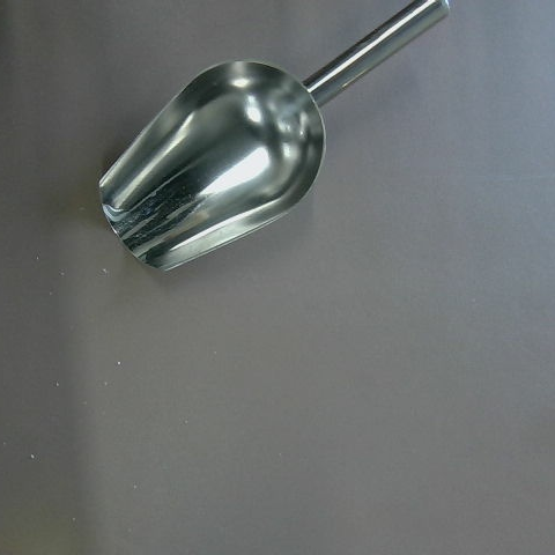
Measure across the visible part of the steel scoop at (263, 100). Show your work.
Real size ≈ 8.1 cm
Endpoints: (226, 63), (322, 158)
Apparent size = √((322 - 226)² + (158 - 63)²) = 135 px
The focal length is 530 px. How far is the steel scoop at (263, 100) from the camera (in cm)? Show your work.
Distance from the camera = focal length · real size / apparent size = 530 · 8.1 / 135 = 31.8 cm
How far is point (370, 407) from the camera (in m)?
0.381
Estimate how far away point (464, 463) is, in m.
0.390
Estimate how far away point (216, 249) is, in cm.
36.0
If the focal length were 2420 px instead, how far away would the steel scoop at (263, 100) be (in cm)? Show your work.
Distance from the camera = focal length · real size / apparent size = 2420 · 8.1 / 135 = 145.2 cm
